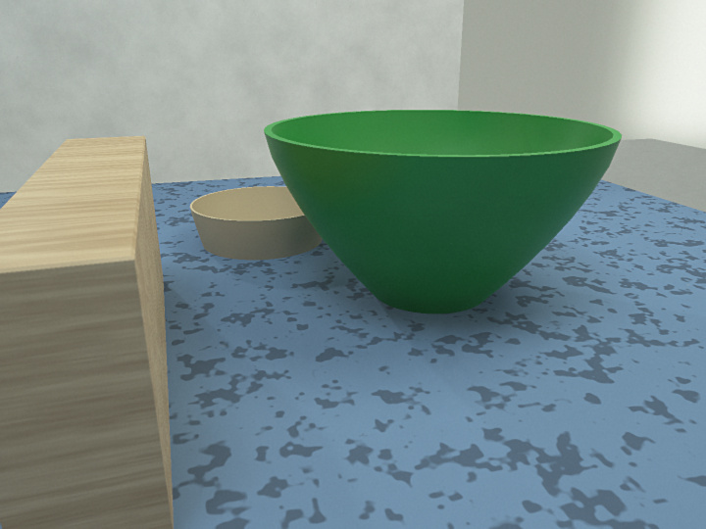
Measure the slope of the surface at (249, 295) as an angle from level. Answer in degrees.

0

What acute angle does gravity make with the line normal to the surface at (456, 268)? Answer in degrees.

54

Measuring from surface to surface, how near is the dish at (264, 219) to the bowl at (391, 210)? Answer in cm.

3

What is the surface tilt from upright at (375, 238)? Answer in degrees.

32

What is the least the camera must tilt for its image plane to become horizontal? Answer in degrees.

70

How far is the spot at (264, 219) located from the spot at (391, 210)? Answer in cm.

16

